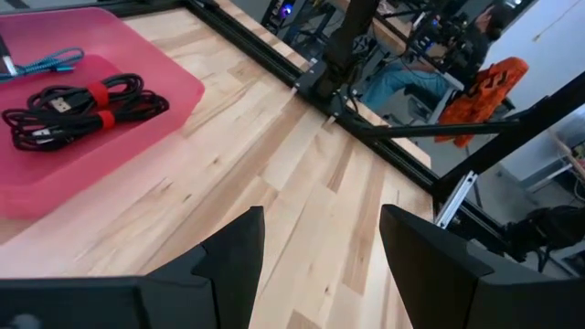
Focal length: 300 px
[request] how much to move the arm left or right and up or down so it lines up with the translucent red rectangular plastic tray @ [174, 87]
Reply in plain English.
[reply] In its own frame, the gripper should go toward the translucent red rectangular plastic tray @ [174, 87] by 18.5 centimeters left and 1.9 centimeters up.
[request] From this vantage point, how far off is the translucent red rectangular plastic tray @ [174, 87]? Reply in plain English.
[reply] The distance from the camera to the translucent red rectangular plastic tray @ [174, 87] is 42.2 centimeters.
